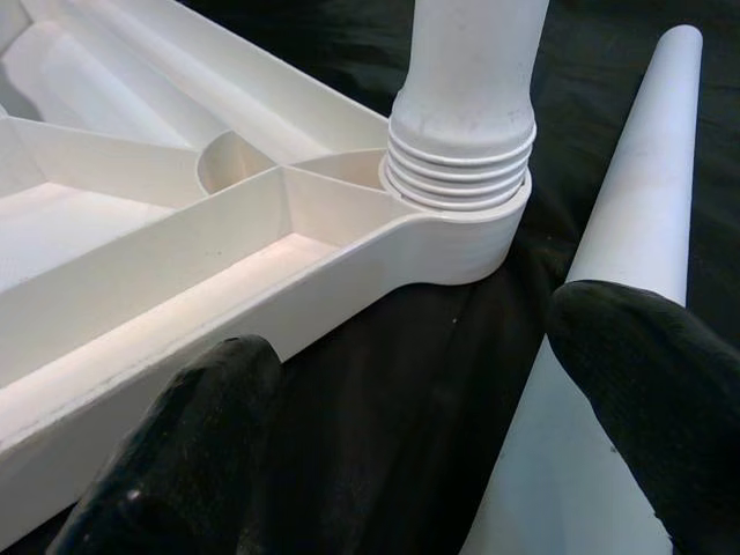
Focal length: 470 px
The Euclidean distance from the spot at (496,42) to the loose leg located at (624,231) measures 8.2 centimeters.
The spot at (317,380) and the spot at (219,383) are 7.4 centimeters apart.
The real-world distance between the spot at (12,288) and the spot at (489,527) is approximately 14.4 centimeters.
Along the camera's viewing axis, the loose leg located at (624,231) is 16.7 centimeters out.
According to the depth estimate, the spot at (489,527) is 10.3 centimeters from the camera.
